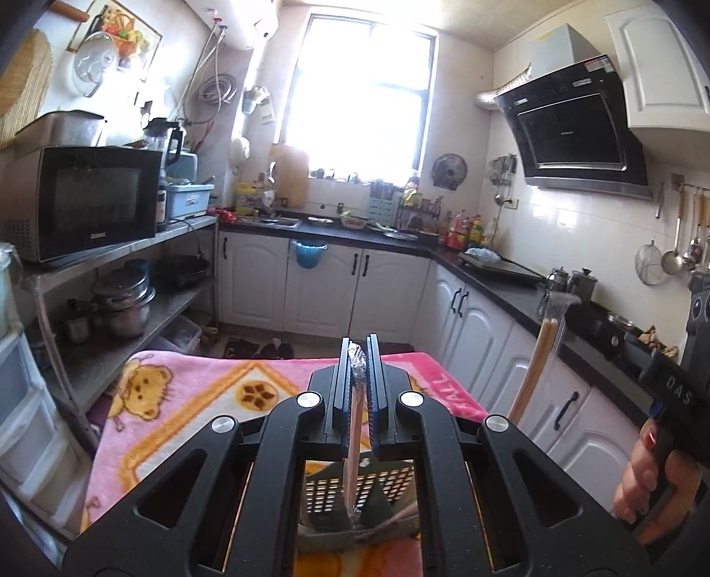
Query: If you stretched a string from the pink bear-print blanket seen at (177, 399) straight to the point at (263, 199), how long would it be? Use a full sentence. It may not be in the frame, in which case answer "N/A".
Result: A string stretched from the pink bear-print blanket seen at (177, 399) to the point at (263, 199) would measure 1.50 metres.
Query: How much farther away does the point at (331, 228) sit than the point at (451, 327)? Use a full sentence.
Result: Along the optical axis, the point at (331, 228) lies beyond the point at (451, 327) by 0.42 metres.
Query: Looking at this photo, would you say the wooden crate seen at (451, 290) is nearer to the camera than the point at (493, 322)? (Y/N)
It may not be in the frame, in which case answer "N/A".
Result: N/A
